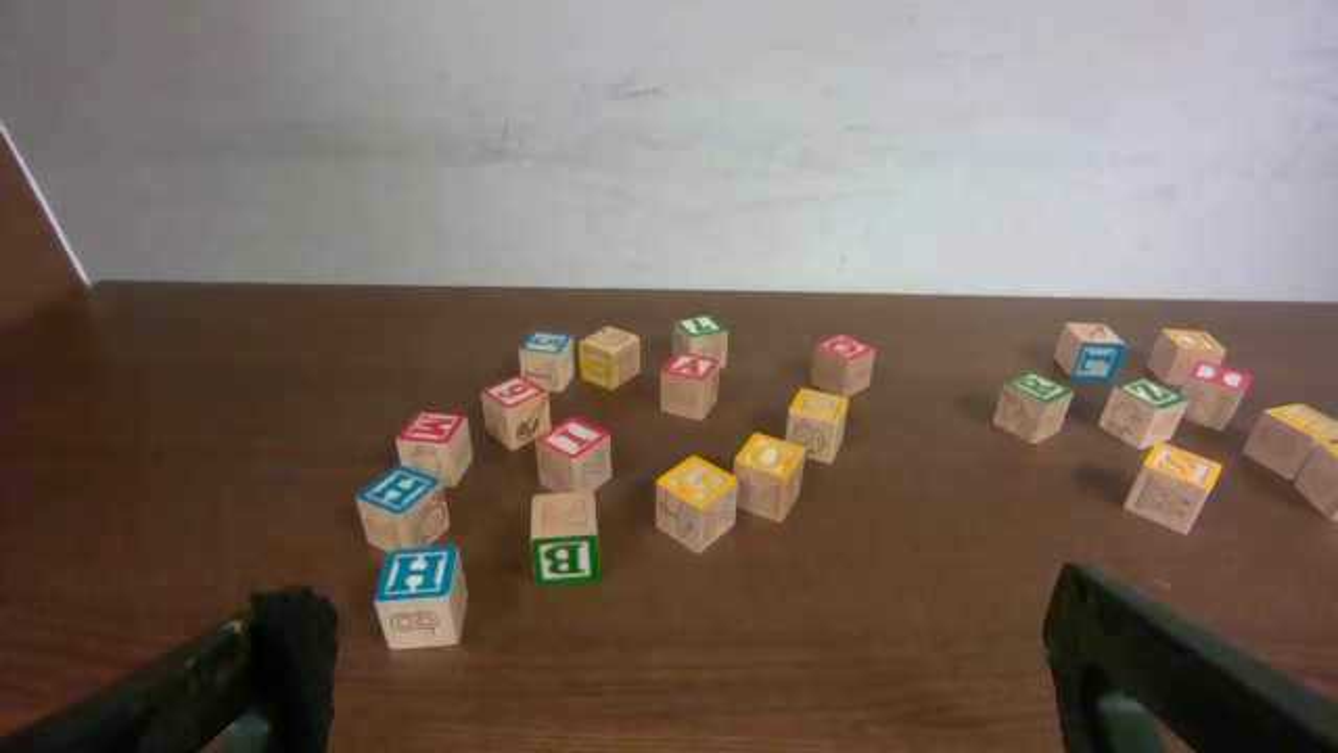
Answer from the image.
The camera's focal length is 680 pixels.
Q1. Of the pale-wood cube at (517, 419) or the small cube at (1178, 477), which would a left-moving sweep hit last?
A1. the pale-wood cube

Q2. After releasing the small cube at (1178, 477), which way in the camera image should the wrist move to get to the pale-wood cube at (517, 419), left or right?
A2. left

